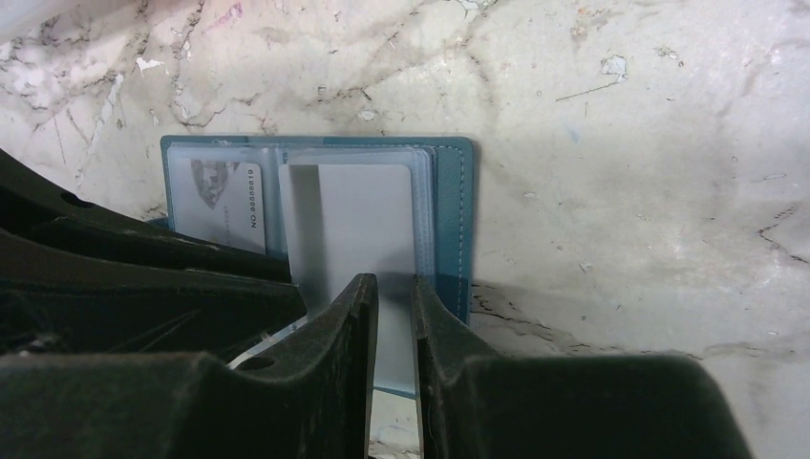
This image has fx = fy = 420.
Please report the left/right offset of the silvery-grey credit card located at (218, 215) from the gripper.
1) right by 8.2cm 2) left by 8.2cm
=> 2
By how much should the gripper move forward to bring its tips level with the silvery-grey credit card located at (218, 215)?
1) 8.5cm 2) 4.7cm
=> 2
